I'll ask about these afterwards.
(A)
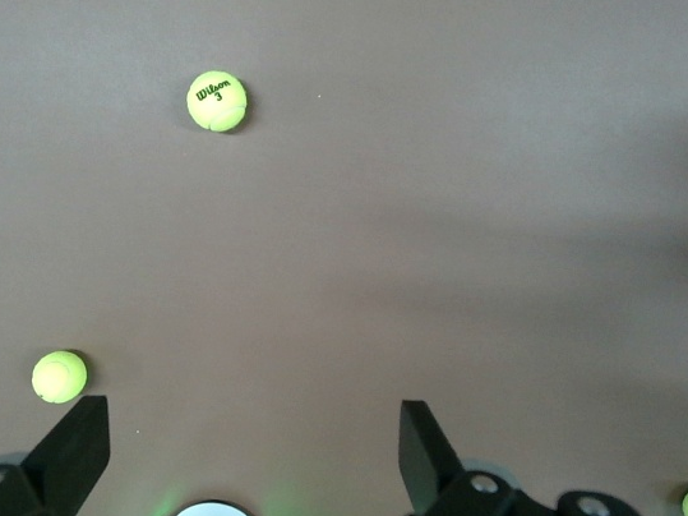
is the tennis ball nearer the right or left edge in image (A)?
Left.

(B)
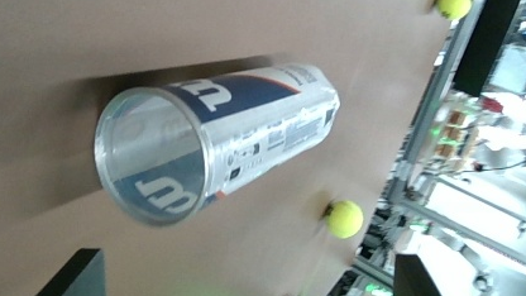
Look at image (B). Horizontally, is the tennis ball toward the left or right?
Right.

